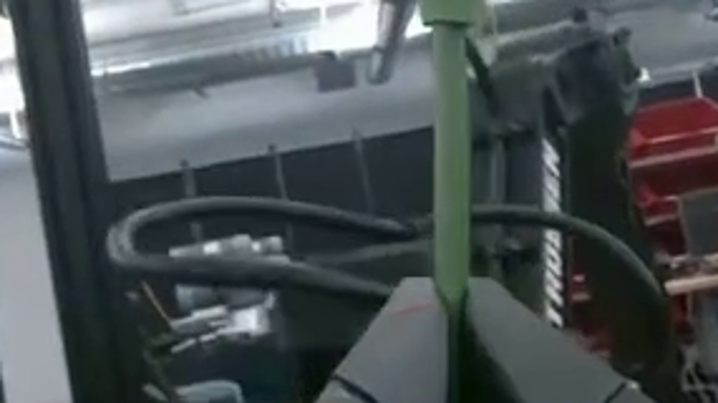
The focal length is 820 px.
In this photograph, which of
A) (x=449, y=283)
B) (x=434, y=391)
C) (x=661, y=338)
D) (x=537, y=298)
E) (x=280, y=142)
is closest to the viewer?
(x=434, y=391)

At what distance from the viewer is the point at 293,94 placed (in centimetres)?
480.1

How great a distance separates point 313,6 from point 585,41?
450.1 cm

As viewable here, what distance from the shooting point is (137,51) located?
4745 millimetres

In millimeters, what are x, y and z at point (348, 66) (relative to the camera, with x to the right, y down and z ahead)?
(-58, -805, 4841)

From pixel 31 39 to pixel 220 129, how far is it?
431.8 cm

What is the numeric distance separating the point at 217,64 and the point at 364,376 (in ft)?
15.967

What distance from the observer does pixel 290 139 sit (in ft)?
15.661

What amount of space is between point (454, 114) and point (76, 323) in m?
0.443

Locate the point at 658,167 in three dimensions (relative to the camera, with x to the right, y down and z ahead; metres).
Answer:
(1.658, -0.189, 4.467)

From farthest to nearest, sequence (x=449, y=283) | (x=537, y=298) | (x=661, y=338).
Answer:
1. (x=661, y=338)
2. (x=537, y=298)
3. (x=449, y=283)

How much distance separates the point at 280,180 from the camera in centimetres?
469.0

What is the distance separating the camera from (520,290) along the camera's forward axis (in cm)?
34.5

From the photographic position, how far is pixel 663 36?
15.668ft

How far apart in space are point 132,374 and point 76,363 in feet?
0.109

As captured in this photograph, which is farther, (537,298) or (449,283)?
(537,298)

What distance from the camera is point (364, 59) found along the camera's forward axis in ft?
15.940

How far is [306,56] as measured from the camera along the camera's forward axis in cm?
483.4

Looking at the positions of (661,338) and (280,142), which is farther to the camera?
(280,142)

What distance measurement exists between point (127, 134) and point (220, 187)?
2.080 ft

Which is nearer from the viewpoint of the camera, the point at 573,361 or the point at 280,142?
the point at 573,361

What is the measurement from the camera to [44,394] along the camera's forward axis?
16.269 feet

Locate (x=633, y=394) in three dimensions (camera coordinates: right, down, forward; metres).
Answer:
(0.025, 0.017, 0.073)
